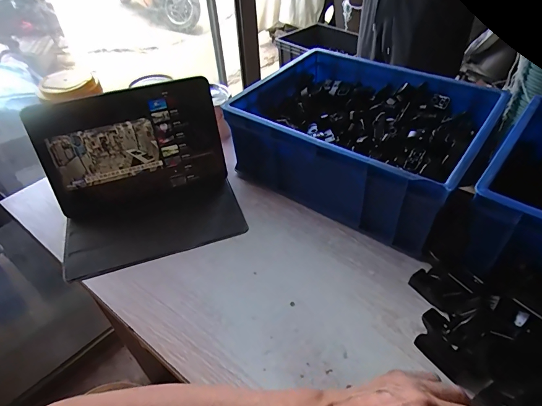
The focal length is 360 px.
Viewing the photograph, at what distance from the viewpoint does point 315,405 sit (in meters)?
0.310

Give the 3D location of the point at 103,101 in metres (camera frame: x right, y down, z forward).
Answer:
(-0.242, -0.147, 0.518)

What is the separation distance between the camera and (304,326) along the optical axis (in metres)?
0.416

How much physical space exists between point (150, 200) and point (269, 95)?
261 millimetres

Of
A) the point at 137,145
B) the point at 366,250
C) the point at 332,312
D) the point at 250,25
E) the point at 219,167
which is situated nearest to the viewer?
the point at 332,312

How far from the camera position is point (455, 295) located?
0.395 m

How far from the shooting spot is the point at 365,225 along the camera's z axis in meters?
0.492

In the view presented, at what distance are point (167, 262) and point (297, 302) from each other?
0.185m

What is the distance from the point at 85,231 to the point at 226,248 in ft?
0.708

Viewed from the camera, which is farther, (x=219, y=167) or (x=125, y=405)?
(x=219, y=167)

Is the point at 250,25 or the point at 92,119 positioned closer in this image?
the point at 92,119

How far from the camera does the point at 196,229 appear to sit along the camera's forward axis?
53.6cm

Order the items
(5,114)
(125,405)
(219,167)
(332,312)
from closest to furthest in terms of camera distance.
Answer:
(125,405) < (332,312) < (219,167) < (5,114)

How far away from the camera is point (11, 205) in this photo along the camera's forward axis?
0.583 metres

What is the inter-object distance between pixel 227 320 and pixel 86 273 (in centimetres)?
20.7

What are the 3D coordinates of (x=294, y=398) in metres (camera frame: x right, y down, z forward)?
(0.020, 0.172, 0.317)

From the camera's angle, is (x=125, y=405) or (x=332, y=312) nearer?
(x=125, y=405)

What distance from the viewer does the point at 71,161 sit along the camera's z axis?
1.687 ft

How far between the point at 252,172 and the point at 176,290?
233 mm

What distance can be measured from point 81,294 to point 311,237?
3.261 feet

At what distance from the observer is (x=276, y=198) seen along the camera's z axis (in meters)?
0.575

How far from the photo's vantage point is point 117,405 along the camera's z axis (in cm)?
29.2

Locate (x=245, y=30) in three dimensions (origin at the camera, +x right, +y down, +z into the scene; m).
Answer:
(-0.071, -0.488, 1.015)
